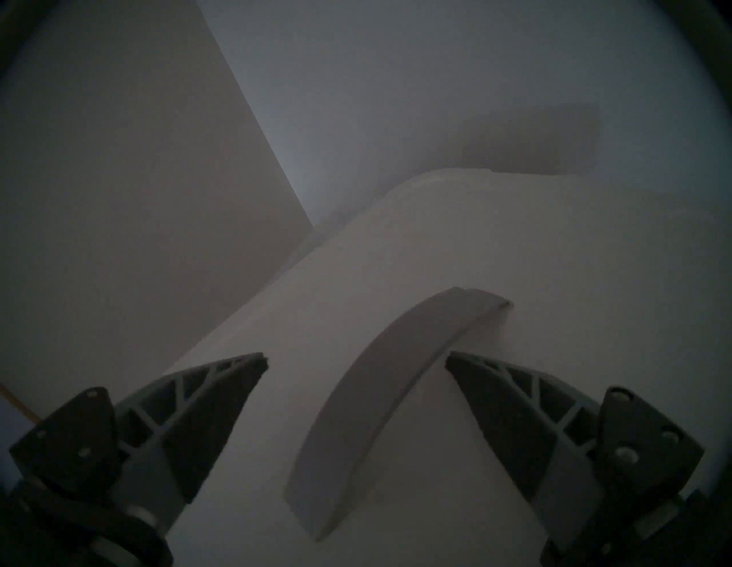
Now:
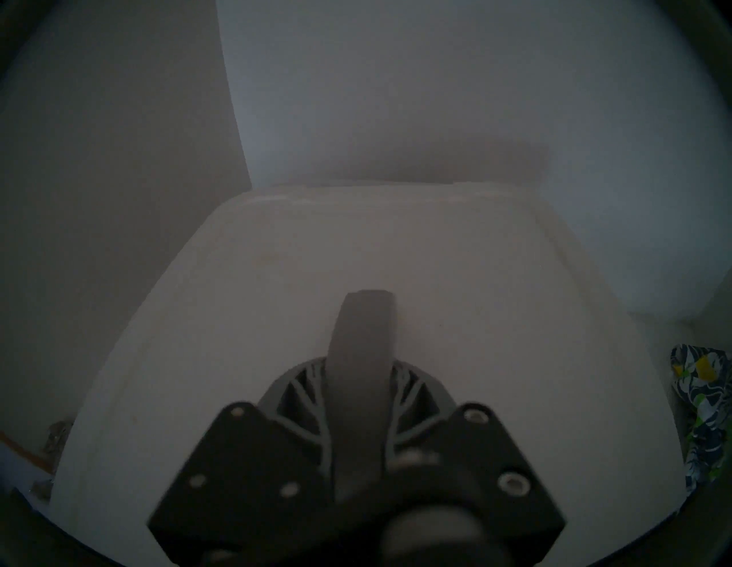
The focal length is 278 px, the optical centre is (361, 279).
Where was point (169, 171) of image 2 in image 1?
[227, 225]
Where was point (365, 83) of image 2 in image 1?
[374, 99]
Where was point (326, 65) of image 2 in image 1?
[335, 94]
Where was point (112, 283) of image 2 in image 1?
[191, 323]
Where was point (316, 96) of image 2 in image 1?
[336, 125]
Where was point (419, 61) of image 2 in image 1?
[416, 58]
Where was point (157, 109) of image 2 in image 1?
[203, 176]
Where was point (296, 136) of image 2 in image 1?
[332, 166]
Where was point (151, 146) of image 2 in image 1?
[206, 208]
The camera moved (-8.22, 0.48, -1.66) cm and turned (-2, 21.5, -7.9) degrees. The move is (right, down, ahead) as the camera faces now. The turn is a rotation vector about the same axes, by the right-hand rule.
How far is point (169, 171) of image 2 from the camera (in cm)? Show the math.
Match in image 1: (227, 225)
Lens distortion: too large to triangulate
Estimated depth ≈ 32.6 cm
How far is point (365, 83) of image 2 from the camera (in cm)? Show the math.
Match in image 1: (374, 99)
Lens distortion: too large to triangulate
Estimated depth ≈ 34.4 cm
